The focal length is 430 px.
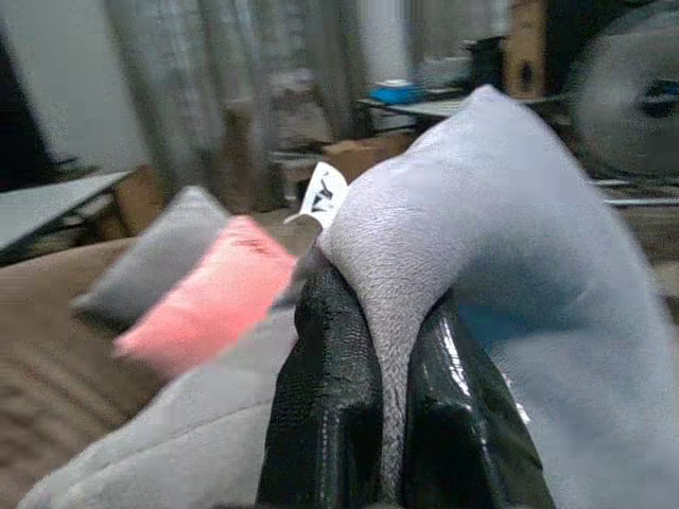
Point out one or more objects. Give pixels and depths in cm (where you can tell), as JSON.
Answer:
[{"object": "little white tag", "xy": [326, 193]}, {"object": "round fan", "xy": [631, 100], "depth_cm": 114.4}]

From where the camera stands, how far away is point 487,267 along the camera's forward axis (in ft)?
0.285

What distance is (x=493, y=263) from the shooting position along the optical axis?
8.8 centimetres

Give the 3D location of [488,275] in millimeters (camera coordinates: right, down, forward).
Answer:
(30, 4, 89)

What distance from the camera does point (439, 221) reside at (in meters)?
0.077

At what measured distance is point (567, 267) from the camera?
10.4 centimetres

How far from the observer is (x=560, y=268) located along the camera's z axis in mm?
102

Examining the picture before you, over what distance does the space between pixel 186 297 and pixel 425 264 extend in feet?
1.769

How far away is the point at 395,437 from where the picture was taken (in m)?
0.061

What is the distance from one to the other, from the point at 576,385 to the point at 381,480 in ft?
0.219

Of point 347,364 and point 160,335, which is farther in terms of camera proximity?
point 160,335

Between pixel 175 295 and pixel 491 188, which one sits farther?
pixel 175 295

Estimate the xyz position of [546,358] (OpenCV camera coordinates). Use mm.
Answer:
(49, 25, 103)

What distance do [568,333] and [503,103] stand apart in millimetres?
123

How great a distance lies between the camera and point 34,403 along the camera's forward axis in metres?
0.535

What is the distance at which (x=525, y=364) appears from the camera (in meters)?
0.100

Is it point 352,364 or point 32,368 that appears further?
point 32,368

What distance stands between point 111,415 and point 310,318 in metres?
0.669
